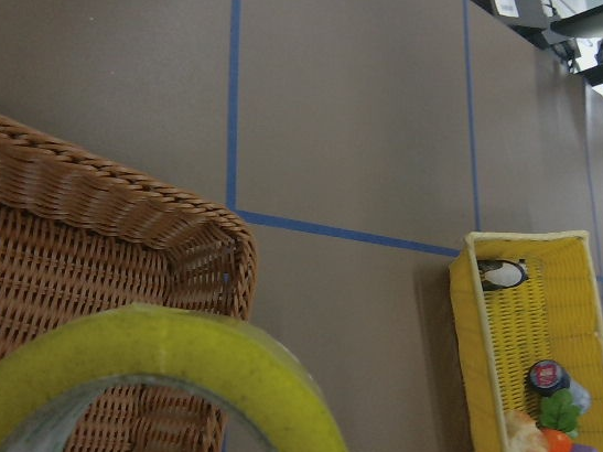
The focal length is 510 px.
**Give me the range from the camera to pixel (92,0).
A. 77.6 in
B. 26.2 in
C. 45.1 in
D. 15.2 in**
D.

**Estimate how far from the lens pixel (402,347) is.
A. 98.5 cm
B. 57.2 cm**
B.

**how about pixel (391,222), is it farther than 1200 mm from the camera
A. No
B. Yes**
A.

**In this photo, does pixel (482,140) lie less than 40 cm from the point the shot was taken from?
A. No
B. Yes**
A.

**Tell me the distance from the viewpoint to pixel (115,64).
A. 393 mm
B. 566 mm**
A.

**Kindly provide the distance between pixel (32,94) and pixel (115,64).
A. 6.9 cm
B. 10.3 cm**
A.

